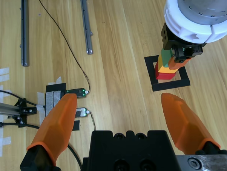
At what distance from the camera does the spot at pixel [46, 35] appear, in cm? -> Depth: 45.5 centimeters.
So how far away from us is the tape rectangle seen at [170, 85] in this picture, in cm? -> Roughly 39.4 centimeters from the viewpoint.
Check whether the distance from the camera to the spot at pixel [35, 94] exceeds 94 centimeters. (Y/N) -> N
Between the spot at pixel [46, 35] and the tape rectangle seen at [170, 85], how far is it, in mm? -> Roughly 393 millimeters in a straight line.
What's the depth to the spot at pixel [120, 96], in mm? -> 391 millimeters or so.
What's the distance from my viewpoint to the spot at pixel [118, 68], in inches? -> Looks like 16.3 inches.
